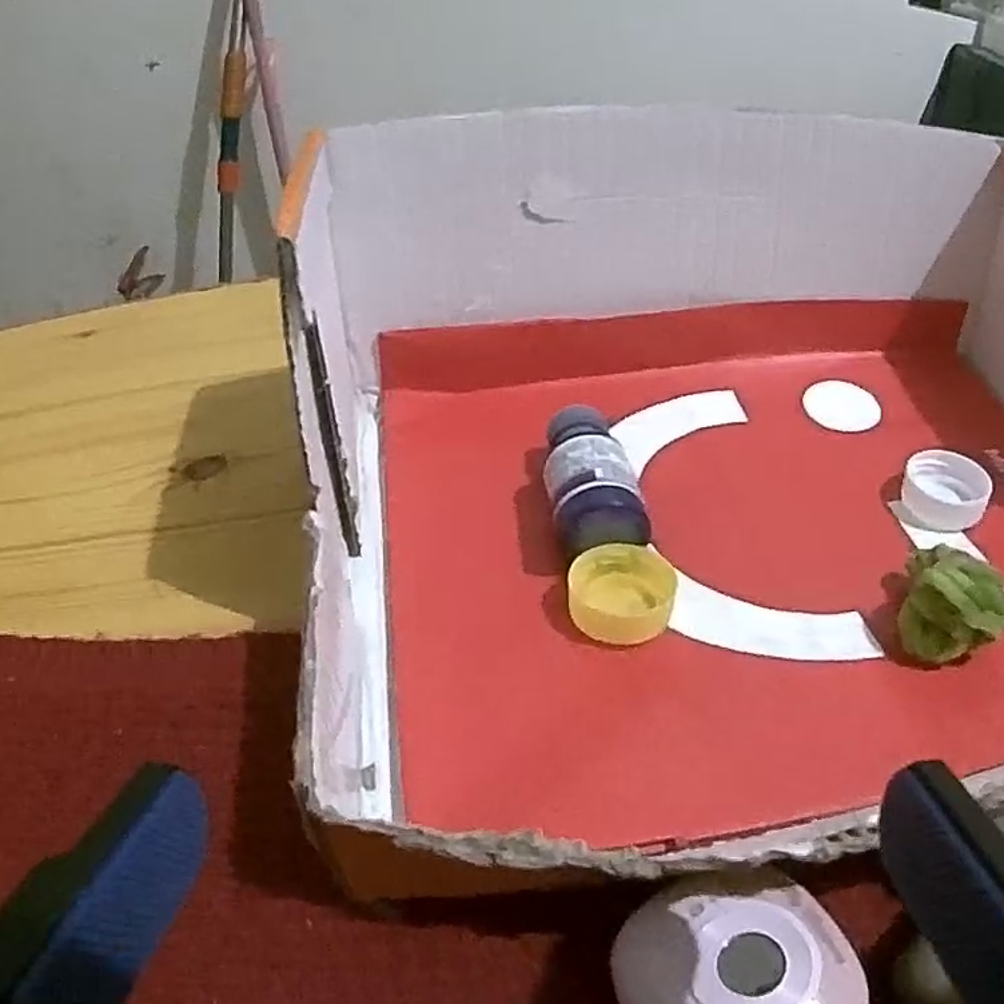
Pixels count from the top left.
Operator: How must the yellow cap near (624, 586) translate in the camera frame (left/right, up/down, forward/back) to arrive where the cardboard box near (565, 224) is? (Unit: cm)
Robot: left by 1 cm, up by 13 cm, forward by 5 cm
Operator: Is the yellow cap near (624, 586) more than 1 cm wide?
Robot: yes
